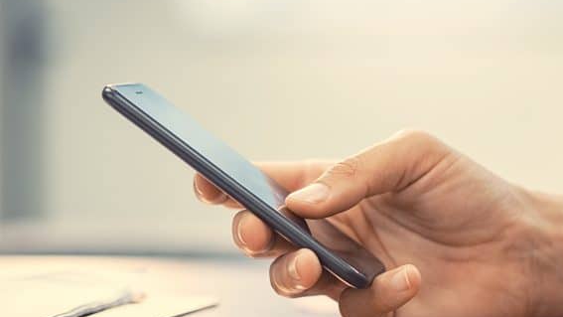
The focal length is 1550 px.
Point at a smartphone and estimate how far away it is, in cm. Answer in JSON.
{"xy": [241, 181], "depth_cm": 64.3}
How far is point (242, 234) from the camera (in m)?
0.690
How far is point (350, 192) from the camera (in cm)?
68.3
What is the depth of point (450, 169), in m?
0.725
